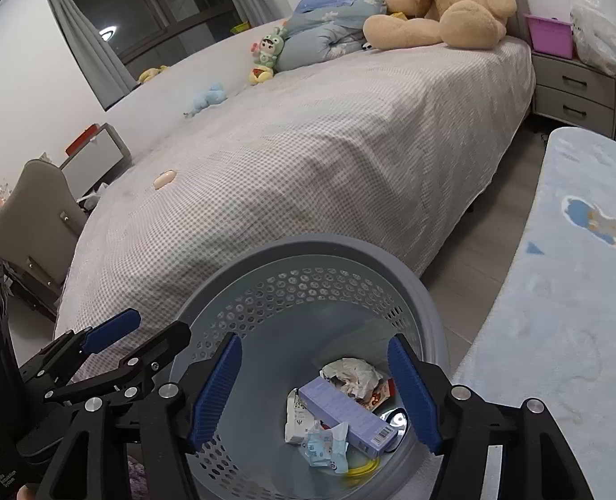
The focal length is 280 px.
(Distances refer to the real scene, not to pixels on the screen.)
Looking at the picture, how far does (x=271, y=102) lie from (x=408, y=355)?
2.263 ft

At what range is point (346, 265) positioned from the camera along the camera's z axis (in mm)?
258

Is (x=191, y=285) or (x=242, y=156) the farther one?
(x=242, y=156)

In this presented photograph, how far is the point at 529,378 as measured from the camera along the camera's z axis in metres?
0.12

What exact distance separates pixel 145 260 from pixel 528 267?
0.40 m

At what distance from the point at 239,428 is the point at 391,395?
219 mm

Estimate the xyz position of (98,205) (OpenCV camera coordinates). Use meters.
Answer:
(-0.789, -0.181, 0.807)

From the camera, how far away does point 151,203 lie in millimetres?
428

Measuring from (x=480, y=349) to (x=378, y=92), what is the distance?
1.428 ft

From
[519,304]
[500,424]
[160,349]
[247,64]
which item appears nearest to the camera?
[500,424]

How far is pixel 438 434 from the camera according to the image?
2.31 inches

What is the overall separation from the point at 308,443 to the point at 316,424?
0.03 metres

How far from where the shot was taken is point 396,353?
10.4cm

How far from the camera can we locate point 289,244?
0.906ft

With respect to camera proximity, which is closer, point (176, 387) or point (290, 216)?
point (176, 387)

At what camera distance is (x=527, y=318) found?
0.482 feet

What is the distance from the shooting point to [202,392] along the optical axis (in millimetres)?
76

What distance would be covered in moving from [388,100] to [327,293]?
0.33 metres

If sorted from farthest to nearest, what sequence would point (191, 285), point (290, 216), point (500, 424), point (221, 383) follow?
point (290, 216) → point (191, 285) → point (221, 383) → point (500, 424)

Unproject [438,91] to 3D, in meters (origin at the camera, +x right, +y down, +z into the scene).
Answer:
(0.257, -0.326, 0.442)

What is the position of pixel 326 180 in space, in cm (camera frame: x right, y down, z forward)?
(2.5, -9.6, 37.0)

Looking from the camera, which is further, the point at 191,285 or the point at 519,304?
the point at 191,285

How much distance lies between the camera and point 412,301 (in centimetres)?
17.8
